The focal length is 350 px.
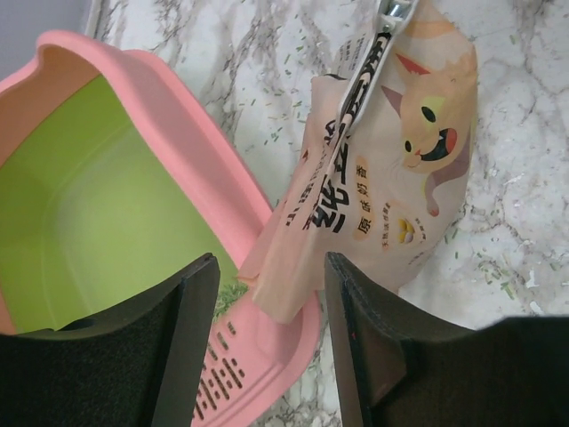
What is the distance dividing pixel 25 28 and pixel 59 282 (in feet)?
1.01

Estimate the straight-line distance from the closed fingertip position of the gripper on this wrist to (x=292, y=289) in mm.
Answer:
33

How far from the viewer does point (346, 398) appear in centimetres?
10.6

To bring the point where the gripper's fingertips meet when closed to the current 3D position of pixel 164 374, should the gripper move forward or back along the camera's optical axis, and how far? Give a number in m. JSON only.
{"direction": "back", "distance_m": 0.065}

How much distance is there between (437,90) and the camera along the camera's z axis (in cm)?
22.8

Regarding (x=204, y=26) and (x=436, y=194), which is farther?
(x=204, y=26)

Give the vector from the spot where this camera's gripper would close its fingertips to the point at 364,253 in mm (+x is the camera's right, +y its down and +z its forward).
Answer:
(50, 1, 44)

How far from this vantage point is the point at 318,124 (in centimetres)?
22.9

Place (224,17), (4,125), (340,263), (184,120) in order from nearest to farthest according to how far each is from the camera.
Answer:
(340,263), (184,120), (4,125), (224,17)

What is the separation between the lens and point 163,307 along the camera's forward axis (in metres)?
0.09

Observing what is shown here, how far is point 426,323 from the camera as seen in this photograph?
0.246 feet

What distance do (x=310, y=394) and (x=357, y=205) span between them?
22.7 cm

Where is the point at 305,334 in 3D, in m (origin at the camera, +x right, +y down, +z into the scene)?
(0.013, 0.085, 0.254)

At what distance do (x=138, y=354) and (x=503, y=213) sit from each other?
1.064 ft

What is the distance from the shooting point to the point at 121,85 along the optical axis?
0.26 m

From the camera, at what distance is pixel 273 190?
36.8 centimetres

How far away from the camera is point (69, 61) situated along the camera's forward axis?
298mm

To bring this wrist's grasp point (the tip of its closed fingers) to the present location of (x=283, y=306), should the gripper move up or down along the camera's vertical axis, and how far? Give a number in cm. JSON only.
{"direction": "down", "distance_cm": 2.6}

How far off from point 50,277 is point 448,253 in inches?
16.89

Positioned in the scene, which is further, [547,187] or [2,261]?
[2,261]

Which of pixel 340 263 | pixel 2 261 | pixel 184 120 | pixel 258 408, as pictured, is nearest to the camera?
pixel 340 263

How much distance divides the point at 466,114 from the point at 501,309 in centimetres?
17.1

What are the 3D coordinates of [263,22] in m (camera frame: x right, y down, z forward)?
(-0.028, -0.225, 0.398)

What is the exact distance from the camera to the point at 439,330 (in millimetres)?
69

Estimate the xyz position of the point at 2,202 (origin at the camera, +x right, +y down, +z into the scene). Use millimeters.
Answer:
(-315, -17, 380)

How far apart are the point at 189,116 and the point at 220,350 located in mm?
197

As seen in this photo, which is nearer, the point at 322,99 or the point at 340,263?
the point at 340,263
